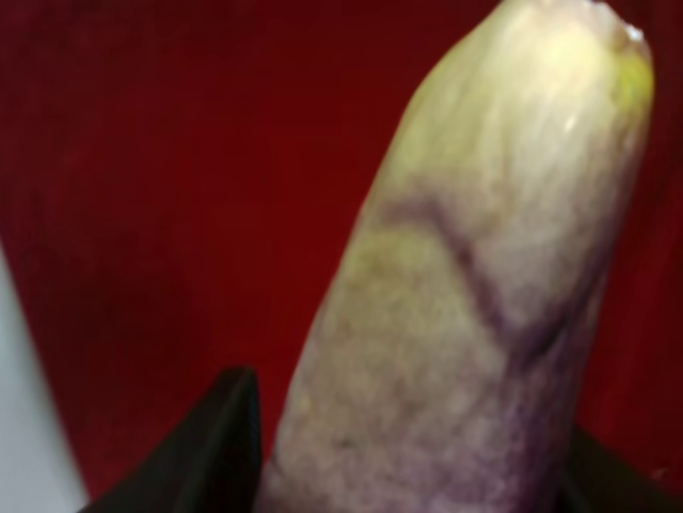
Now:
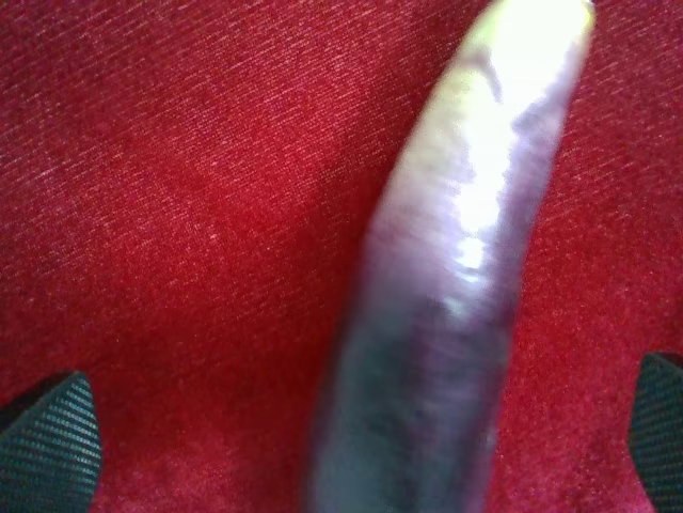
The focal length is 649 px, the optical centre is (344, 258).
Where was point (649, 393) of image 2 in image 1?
on the gripper
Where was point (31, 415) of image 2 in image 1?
on the gripper
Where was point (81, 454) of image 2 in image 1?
on the gripper
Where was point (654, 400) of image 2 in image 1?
on the gripper
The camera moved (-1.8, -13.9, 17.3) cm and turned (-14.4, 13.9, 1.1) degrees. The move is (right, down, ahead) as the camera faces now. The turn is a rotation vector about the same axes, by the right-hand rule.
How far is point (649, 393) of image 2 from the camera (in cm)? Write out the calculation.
Match in image 1: it moves with the camera, so can't triangulate
Depth ≈ 11.4 cm
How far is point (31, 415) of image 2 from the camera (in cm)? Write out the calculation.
Match in image 1: it moves with the camera, so can't triangulate
Depth ≈ 9.8 cm
